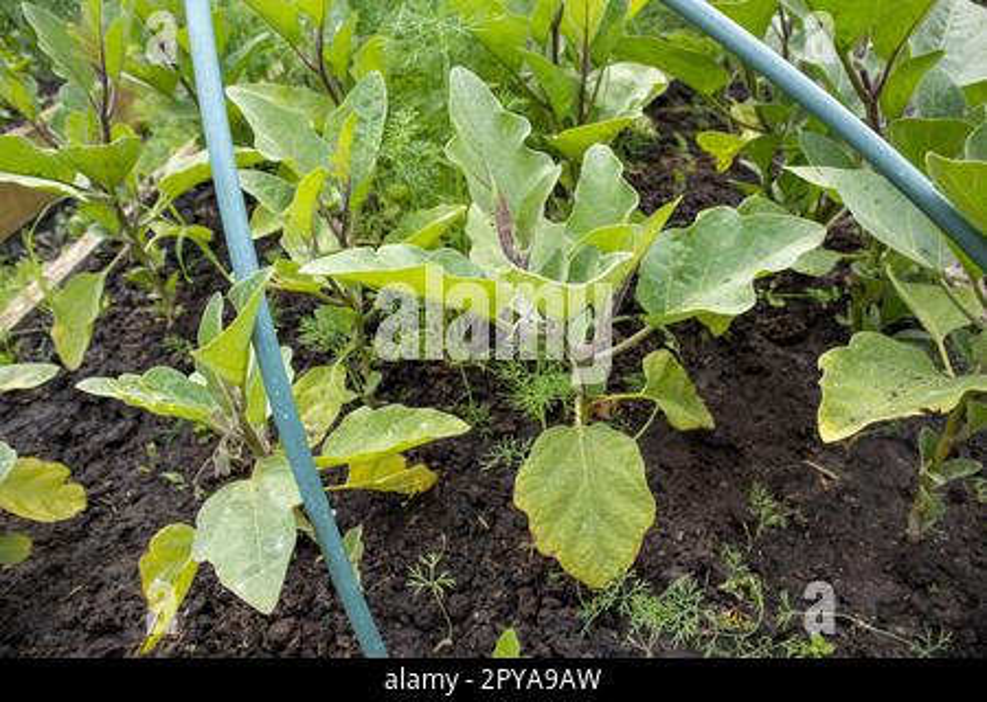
To fit around the small weed sprout at (433, 586), the fingers should spread 3.5 centimetres.
To fit around the yellowing leaf at (586, 501), the fingers should spread 11.2 centimetres.
Seen from the camera, the broad oval leaf at (720, 262) lies at a depth of 97.0 centimetres.
Between the small weed sprout at (433, 586) and the large green leaf at (409, 273), the nearer to the camera turns out to be the large green leaf.
